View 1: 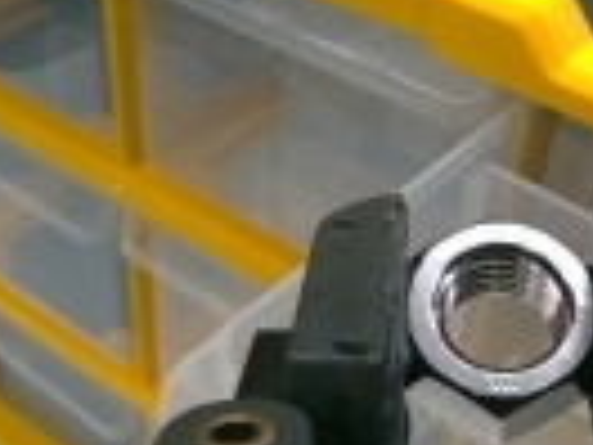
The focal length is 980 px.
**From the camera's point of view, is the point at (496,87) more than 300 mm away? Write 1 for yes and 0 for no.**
0

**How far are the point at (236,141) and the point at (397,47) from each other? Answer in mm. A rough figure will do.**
approximately 74 mm

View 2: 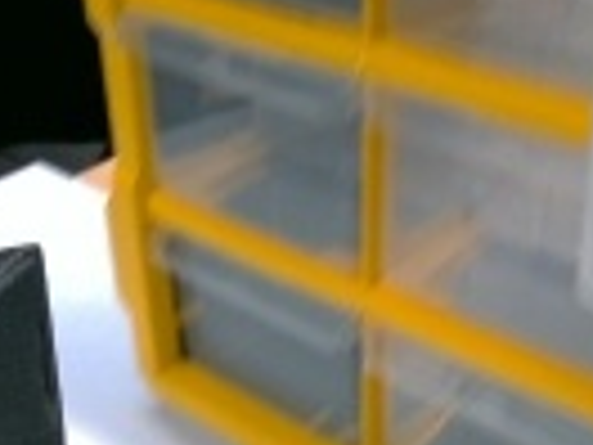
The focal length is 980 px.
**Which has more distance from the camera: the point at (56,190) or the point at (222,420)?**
the point at (56,190)

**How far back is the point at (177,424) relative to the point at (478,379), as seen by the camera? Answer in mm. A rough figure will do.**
approximately 143 mm

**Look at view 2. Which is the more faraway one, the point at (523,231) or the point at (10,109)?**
the point at (10,109)

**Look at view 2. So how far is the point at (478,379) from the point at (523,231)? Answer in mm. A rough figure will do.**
approximately 61 mm

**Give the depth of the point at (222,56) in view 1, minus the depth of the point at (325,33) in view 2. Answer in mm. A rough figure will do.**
-77 mm

